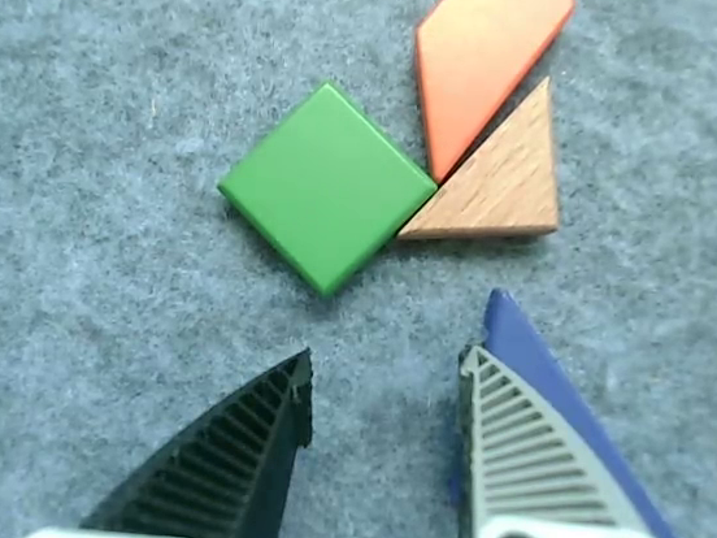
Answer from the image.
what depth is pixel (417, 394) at Estimated at 0.133 m.
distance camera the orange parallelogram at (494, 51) Its depth is about 0.131 m.
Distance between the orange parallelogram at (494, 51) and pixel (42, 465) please Around 0.137 m, point to point.
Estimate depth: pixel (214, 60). It's 0.141 m away.
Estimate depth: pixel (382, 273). About 0.136 m.
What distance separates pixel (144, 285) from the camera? Depth: 0.135 m.
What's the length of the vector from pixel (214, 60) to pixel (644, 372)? 0.123 m or so.
